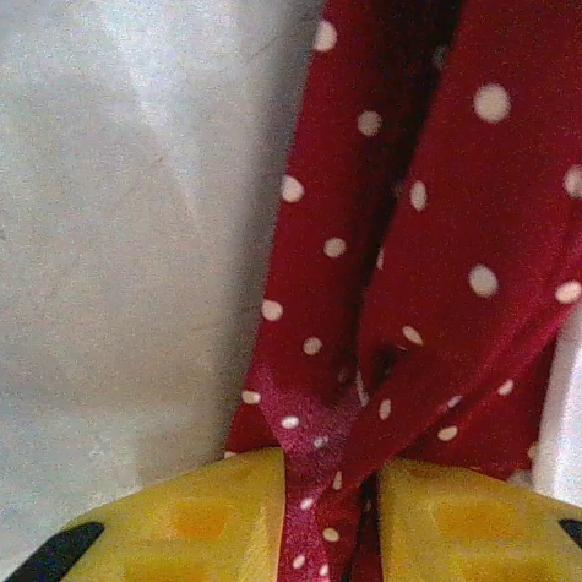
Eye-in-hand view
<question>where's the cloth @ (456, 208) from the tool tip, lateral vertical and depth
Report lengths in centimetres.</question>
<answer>right: 1.4 cm, up: 5.7 cm, back: 1.5 cm</answer>
